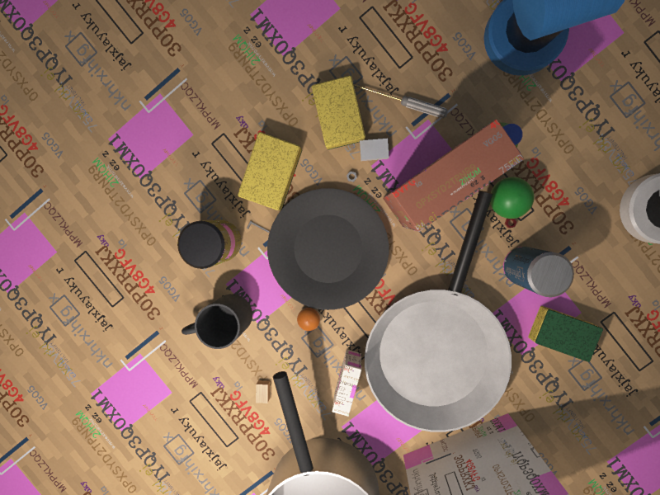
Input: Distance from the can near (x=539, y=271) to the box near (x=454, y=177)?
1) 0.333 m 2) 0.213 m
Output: 2
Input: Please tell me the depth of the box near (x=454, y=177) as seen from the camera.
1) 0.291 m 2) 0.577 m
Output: 2
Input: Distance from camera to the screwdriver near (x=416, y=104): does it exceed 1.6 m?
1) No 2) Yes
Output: 1
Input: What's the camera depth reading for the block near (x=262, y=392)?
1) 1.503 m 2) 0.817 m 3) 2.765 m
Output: 2
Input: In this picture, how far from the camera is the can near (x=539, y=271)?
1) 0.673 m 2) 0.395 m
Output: 1
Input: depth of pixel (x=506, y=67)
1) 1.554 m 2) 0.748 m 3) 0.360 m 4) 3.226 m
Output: 2
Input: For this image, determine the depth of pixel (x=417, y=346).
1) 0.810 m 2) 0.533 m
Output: 1
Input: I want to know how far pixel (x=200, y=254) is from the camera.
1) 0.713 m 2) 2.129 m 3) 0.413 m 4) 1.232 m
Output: 1
